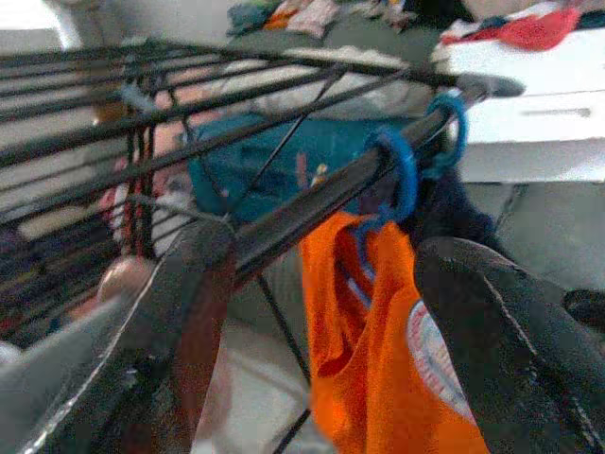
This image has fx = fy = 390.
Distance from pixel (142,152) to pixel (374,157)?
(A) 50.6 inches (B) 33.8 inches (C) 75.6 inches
(B)

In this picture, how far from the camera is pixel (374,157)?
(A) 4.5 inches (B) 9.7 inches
(B)

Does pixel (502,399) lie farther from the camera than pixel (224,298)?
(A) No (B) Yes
(A)

